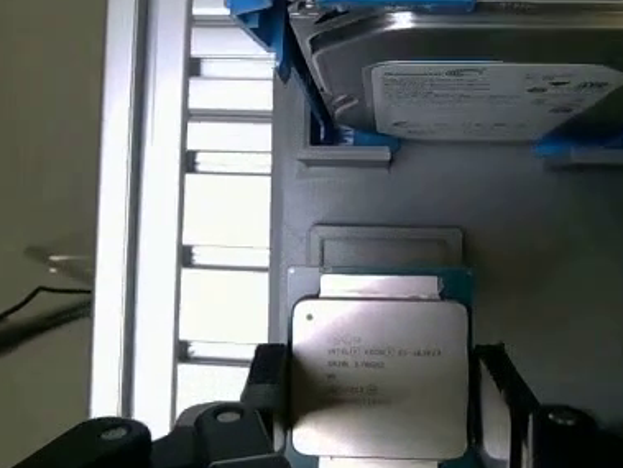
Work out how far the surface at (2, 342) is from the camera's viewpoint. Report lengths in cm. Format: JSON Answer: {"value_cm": 48}
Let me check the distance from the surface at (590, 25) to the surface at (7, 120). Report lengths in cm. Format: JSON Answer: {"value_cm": 120}
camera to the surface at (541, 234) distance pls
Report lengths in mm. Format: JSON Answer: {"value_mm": 247}
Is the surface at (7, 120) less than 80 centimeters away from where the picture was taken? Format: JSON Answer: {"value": false}
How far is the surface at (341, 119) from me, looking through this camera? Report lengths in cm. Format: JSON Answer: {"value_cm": 21}
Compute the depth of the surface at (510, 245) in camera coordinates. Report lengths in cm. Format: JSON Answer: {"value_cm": 25}
